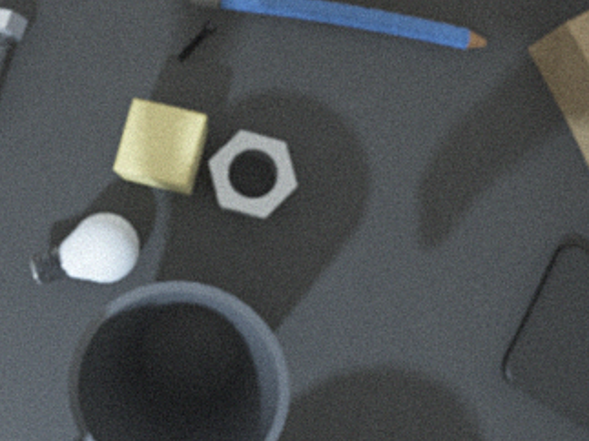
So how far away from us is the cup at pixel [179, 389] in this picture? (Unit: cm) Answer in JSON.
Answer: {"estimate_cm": 24.3}
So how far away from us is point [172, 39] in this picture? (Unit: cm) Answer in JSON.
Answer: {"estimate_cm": 25.6}
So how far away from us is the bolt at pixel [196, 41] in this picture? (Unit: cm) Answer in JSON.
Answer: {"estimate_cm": 25.3}
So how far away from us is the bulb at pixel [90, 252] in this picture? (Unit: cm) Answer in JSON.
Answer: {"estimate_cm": 21.9}
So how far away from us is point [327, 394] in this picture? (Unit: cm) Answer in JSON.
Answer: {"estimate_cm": 25.5}
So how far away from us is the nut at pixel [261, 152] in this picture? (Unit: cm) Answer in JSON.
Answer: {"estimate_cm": 24.5}
